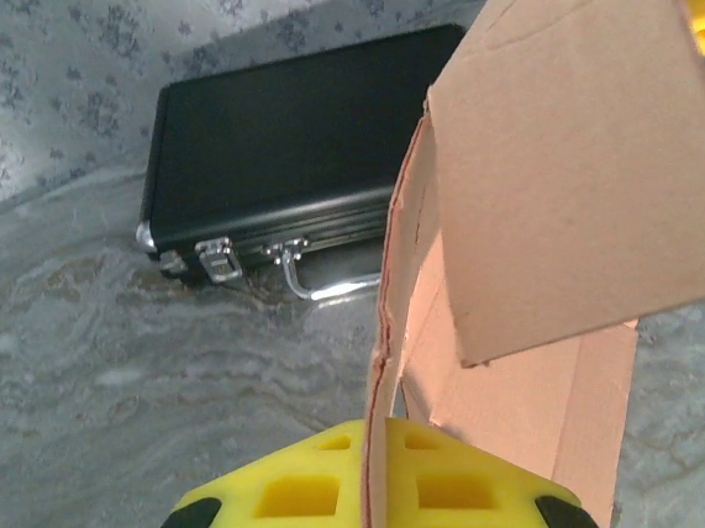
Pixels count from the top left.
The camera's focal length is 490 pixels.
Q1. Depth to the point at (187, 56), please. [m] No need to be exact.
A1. Roughly 0.52 m from the viewpoint.

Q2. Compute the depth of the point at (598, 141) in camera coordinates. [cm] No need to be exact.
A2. It's 7 cm away.

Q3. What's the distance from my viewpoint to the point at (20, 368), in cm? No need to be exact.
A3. The point at (20, 368) sits about 37 cm away.

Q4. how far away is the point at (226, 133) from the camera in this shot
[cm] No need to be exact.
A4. Maybe 40 cm.

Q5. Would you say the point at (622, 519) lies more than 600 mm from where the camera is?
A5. no

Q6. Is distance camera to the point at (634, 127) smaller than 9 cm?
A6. yes

